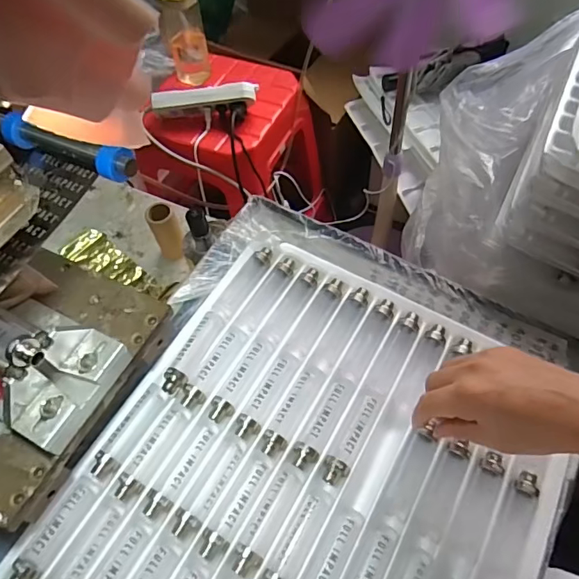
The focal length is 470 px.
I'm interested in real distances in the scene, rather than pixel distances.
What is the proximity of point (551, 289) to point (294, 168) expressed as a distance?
0.70 m

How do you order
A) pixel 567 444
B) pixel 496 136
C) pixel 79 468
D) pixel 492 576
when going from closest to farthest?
pixel 567 444
pixel 492 576
pixel 79 468
pixel 496 136

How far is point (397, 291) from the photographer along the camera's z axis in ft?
1.60

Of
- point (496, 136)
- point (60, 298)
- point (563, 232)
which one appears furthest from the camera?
point (496, 136)

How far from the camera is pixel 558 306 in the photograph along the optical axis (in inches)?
21.18

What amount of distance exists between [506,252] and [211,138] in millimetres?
591

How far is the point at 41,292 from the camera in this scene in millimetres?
418

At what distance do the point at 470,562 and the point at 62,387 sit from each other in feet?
1.10

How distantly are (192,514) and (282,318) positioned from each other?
186 mm

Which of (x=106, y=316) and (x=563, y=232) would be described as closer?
(x=106, y=316)

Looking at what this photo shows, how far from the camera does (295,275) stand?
477 millimetres

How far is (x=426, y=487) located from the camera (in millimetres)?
379

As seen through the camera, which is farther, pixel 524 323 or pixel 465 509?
pixel 524 323

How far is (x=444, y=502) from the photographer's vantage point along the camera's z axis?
374mm

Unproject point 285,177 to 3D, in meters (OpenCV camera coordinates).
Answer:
(-0.007, -0.234, 0.982)

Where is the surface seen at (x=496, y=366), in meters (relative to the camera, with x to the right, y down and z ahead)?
(0.135, 0.050, 0.308)

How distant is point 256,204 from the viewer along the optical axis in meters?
0.53

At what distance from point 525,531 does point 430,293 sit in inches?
8.65

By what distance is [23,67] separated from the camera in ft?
0.28

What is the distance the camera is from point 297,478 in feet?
1.25

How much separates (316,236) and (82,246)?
1.012 ft

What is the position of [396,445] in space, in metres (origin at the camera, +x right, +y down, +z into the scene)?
(0.090, 0.132, 0.398)
